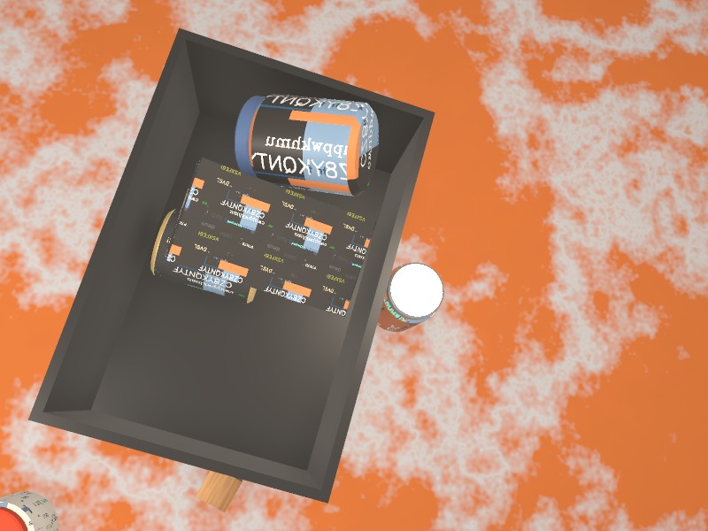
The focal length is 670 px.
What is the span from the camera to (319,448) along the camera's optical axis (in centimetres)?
69.0

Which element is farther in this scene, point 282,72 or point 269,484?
point 282,72

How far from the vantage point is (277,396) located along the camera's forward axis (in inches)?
29.56

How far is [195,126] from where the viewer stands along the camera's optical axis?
0.799 metres

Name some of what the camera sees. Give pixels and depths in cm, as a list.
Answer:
- box (269, 238): 62.4 cm
- cube (219, 490): 69.3 cm
- jar (308, 142): 59.5 cm

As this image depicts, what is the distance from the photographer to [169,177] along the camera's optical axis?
0.752m

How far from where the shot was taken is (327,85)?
65.3 cm

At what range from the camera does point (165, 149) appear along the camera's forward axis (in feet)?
2.275

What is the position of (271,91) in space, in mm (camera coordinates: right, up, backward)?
(-86, 181, -698)

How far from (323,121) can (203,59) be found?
0.165 m

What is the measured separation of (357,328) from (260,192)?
167 mm

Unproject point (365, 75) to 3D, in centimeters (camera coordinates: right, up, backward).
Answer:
(1.4, 24.0, -84.7)

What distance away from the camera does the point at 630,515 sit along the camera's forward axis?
783mm

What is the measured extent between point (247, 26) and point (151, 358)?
42.3 cm

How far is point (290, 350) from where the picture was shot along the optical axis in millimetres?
763

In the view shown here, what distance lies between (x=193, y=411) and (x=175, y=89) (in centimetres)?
34.2

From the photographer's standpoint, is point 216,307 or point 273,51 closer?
point 216,307

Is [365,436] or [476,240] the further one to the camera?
[476,240]
